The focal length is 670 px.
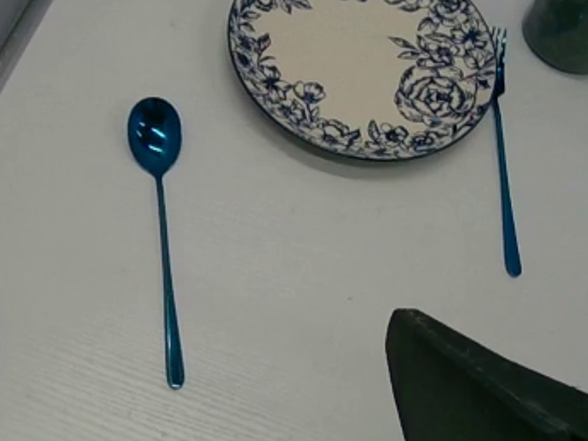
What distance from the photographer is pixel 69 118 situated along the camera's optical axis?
0.484 metres

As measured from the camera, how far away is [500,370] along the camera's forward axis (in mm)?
106

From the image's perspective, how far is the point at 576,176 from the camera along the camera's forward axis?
1.783ft

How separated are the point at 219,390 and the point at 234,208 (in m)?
0.130

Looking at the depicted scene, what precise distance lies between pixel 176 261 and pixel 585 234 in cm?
30.4

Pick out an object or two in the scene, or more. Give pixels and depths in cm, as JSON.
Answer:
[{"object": "spoon", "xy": [155, 137], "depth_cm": 46.8}, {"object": "fork", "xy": [507, 200], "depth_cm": 52.1}]

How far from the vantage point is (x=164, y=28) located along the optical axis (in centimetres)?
53.5

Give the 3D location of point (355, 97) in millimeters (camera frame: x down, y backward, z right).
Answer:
(-95, -529, 46)

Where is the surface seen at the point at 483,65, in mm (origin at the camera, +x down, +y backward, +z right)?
(-122, -550, 148)

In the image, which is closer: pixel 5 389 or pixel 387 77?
pixel 5 389

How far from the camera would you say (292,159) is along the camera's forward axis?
503 millimetres

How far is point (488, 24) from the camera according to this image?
1.951 feet

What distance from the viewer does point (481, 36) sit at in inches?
22.12

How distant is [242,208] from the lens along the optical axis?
47.8cm

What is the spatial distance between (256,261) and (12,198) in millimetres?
177

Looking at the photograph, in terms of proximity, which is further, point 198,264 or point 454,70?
point 454,70

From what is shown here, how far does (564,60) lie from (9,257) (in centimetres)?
46.5

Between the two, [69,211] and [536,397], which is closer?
[536,397]
